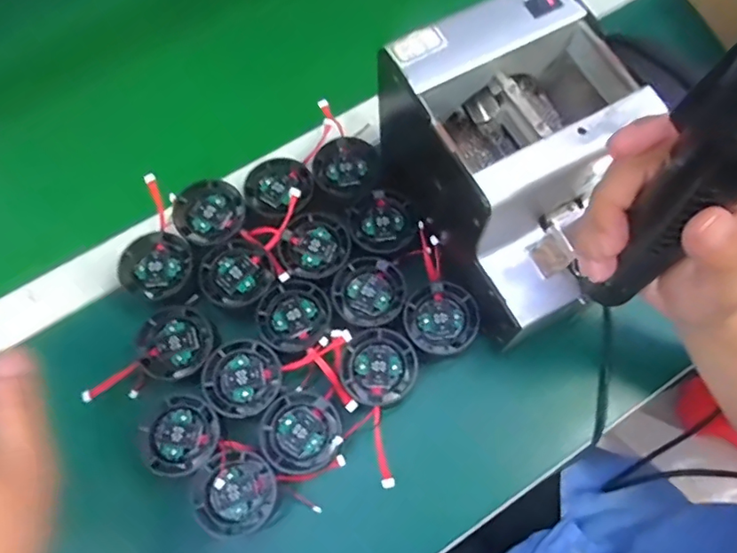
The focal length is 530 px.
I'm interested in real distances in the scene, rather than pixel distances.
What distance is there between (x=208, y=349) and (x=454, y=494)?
22.8 cm

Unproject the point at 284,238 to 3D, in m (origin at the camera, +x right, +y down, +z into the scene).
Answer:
(-0.062, -0.027, 0.401)

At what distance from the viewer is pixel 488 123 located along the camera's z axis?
0.376 meters

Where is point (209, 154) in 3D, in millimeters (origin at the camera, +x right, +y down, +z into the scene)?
(-538, -412, 1865)

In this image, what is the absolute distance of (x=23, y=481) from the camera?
0.864ft

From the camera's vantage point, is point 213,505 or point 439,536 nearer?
point 213,505

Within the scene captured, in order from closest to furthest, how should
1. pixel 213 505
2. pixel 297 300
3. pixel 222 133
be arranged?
pixel 213 505
pixel 297 300
pixel 222 133

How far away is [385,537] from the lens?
40.9 cm

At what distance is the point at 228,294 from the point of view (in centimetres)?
38.9

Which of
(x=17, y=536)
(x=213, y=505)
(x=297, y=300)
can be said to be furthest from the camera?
(x=297, y=300)

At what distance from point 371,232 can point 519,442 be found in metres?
0.211

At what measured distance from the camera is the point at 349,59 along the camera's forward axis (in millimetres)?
2026

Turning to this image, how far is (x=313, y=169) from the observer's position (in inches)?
16.65

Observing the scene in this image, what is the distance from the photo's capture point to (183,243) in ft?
1.328

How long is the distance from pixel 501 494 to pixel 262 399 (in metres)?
0.215

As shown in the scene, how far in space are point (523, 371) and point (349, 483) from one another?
0.546 feet

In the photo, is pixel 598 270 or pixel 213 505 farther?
pixel 213 505

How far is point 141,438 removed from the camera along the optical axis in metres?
0.351

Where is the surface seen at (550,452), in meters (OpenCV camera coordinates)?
(0.152, 0.146, 0.424)

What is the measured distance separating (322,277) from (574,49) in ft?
0.743

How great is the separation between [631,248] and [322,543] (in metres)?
0.310

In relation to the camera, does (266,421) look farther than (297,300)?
No

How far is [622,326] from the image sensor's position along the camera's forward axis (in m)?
0.396
